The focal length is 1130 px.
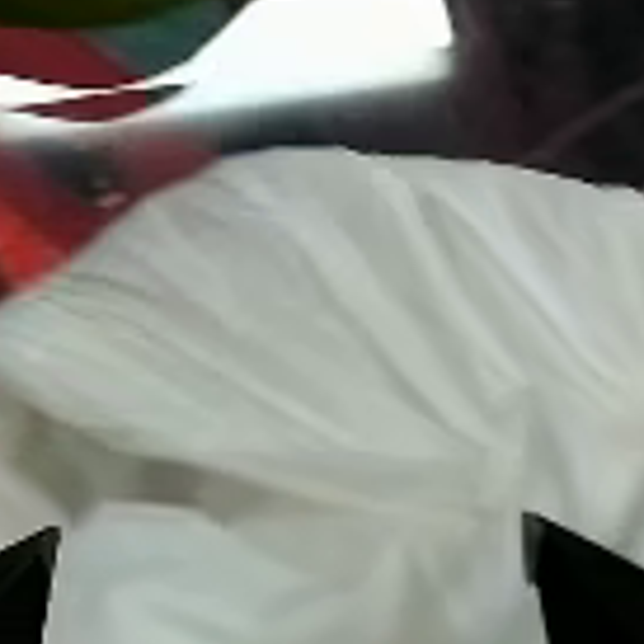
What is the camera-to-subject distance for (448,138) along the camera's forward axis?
49.0cm

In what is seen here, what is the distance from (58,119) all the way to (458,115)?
0.555 ft

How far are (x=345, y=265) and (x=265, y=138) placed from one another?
0.234 ft

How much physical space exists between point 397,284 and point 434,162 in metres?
0.062

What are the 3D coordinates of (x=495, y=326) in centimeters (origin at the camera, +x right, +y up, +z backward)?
(6.7, -0.2, -44.2)

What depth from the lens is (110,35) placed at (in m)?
0.452

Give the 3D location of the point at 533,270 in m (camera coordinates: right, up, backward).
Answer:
(0.083, 0.020, -0.454)

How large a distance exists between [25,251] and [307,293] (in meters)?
0.110

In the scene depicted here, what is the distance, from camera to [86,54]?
449 millimetres

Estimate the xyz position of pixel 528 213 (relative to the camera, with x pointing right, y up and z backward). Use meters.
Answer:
(0.083, 0.044, -0.466)

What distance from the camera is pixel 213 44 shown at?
465 millimetres

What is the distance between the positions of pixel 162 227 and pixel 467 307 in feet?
0.397

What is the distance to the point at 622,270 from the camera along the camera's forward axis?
471 mm

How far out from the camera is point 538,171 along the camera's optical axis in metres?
0.499

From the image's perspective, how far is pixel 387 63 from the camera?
48.7 cm

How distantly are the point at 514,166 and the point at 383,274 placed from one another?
93 millimetres

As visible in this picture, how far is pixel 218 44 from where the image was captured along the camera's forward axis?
465mm

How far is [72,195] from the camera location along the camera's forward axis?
440 mm
